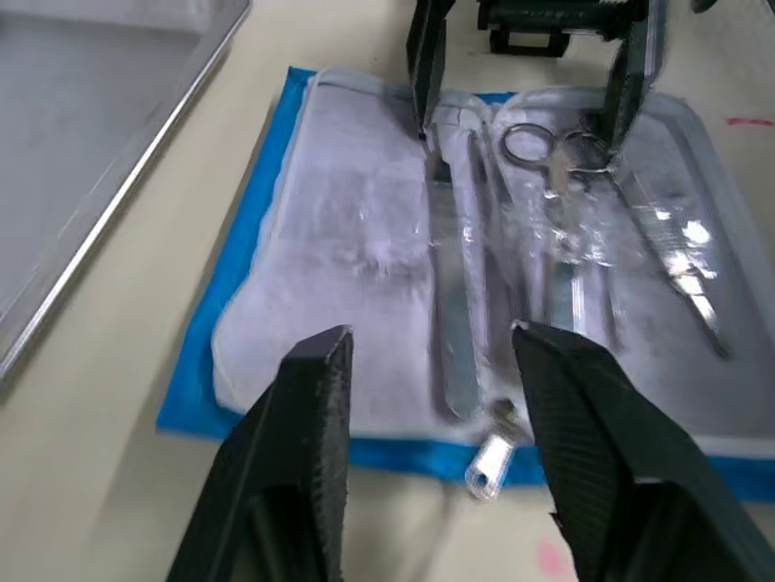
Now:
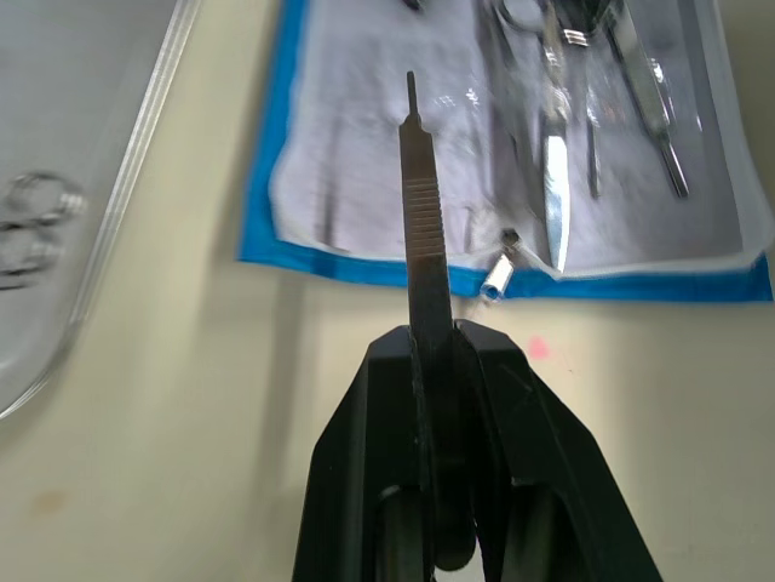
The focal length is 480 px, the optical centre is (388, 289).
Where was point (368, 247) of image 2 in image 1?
hidden
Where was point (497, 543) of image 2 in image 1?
on the gripper
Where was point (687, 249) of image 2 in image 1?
[741, 428]
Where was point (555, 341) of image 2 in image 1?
hidden
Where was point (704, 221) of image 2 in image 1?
[756, 391]
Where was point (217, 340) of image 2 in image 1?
[115, 537]
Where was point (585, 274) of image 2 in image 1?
hidden
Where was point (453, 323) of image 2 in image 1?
on the gripper
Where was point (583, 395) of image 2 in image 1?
out of view
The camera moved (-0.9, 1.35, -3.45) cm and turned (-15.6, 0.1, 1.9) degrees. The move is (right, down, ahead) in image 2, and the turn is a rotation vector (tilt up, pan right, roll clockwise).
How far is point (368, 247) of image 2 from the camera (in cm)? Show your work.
In image 1: hidden, so can't triangulate
Depth ≈ 17.9 cm
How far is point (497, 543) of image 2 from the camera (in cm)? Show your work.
In image 1: it moves with the camera, so can't triangulate
Depth ≈ 6.4 cm
